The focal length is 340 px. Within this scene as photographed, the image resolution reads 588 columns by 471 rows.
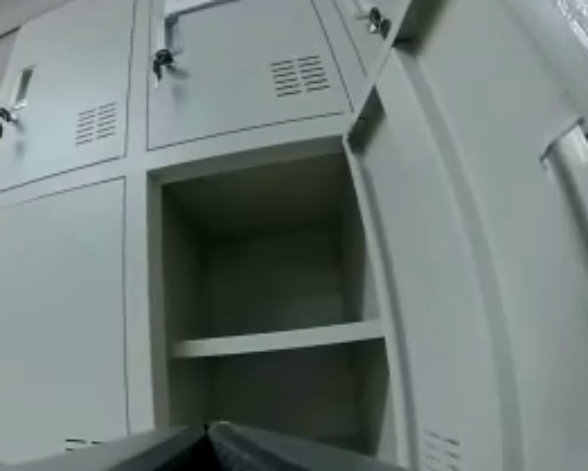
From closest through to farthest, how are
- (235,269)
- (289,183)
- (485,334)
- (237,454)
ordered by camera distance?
1. (237,454)
2. (485,334)
3. (289,183)
4. (235,269)

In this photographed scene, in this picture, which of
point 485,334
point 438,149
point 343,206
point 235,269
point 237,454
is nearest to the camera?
point 237,454

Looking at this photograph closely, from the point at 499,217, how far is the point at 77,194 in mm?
445

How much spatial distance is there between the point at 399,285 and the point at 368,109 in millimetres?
176

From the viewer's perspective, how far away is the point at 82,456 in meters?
0.064

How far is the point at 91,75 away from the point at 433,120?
0.498 meters

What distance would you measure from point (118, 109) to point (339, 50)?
0.316 meters

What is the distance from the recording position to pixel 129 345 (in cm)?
32.2

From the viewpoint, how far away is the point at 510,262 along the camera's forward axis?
19.8 centimetres

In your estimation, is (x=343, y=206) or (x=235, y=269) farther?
(x=235, y=269)

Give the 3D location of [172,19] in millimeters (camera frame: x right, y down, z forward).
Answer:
(-181, -359, 483)

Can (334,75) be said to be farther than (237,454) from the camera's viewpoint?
Yes

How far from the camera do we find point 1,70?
4.176 ft

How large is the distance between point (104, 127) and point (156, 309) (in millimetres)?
273

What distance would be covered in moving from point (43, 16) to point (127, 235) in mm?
598

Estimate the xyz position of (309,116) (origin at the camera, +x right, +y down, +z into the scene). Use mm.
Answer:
(22, -143, 407)

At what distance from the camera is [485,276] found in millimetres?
209

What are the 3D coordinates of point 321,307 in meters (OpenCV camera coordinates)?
(0.060, 0.152, 0.724)

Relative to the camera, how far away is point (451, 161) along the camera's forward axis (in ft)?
0.767

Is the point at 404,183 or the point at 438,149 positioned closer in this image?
the point at 438,149

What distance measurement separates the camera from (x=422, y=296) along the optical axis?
29.0 cm

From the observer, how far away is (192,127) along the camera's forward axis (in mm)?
408

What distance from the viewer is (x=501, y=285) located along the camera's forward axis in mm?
203
